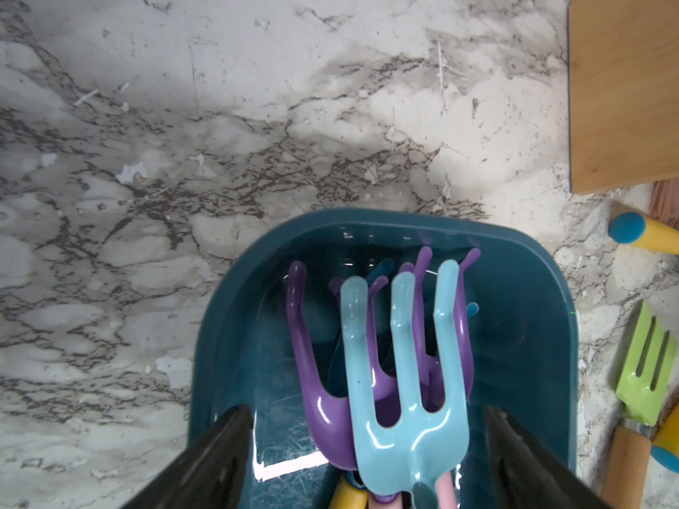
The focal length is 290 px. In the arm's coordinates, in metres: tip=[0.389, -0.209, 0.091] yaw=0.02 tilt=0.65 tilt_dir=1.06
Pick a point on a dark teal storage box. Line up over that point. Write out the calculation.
Dark teal storage box: at (527, 309)
Spot straight below the gripper: (349, 403)
Error right in the image ≈ 0.097 m
Error up in the image ≈ 0.030 m
Image right, in the arm's axes = (cos(yaw), sin(yaw)) = (cos(0.02), sin(0.02)) = (1.000, 0.020)
Image up, in the arm's axes = (-sin(yaw), cos(yaw)) = (-0.020, 1.000)
Move = error right × image right + error up × image up = 0.097 × (1.000, 0.020) + 0.030 × (-0.020, 1.000) = (0.096, 0.032) m
Goal = tip + move = (0.389, -0.209) + (0.096, 0.032) = (0.485, -0.177) m
Length of the move = √(0.096² + 0.032²) = 0.101 m
Lined up before moving (within 0.02 m)? 0.101 ≥ 0.02, so no
